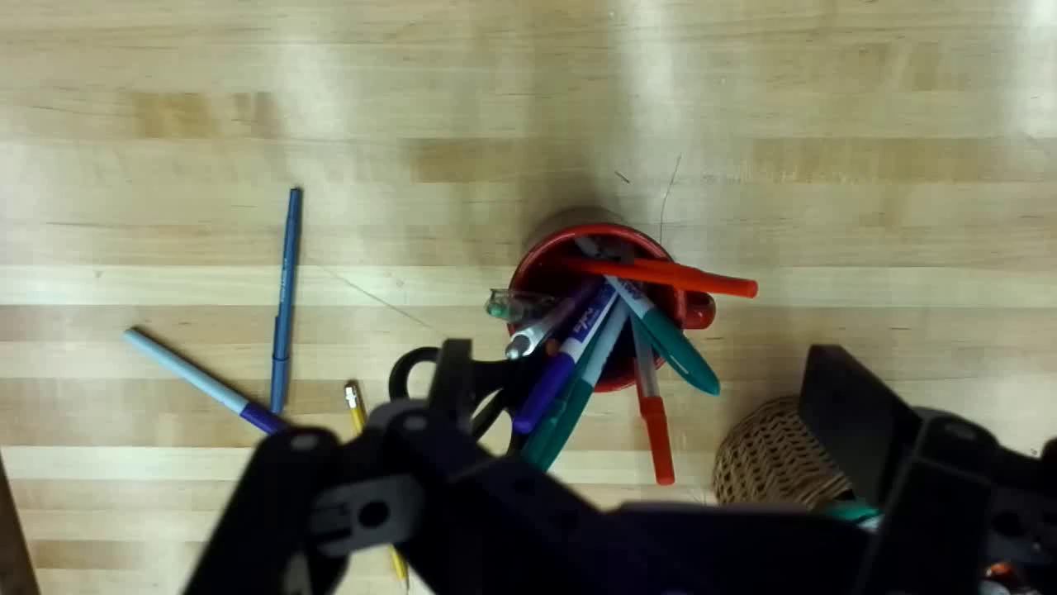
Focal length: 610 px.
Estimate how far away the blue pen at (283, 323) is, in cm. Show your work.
True size ≈ 15.0 cm
Opposite edges: (277, 412), (293, 188)
Size in the image = sqrt((293 - 277)^2 + (412 - 188)^2) = 225 px
Distance = focal length * true size / size in the image = 610 * 15.0 / 225 = 40.7 cm
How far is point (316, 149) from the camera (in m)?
0.36
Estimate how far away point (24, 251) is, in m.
0.38
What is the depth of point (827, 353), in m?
0.15
